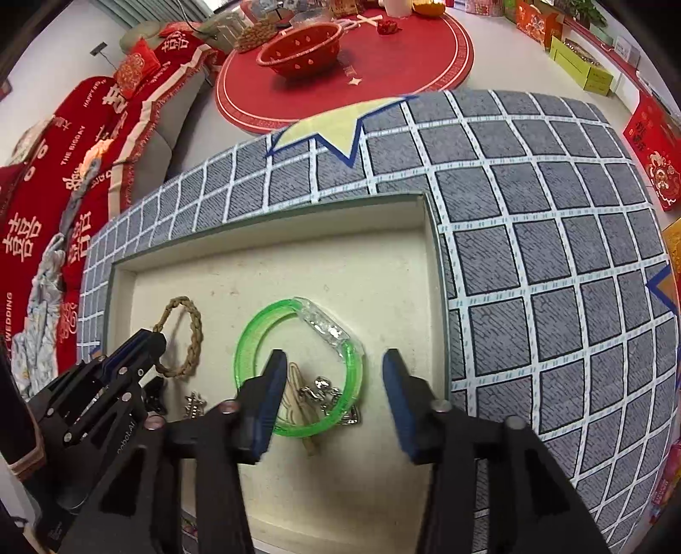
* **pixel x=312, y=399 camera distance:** 13.7 centimetres
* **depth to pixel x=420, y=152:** 15.1 centimetres
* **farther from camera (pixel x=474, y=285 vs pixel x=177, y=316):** pixel x=177, y=316
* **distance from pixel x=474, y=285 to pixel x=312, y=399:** 10.8 centimetres
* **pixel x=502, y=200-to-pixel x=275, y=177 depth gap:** 5.9 centimetres
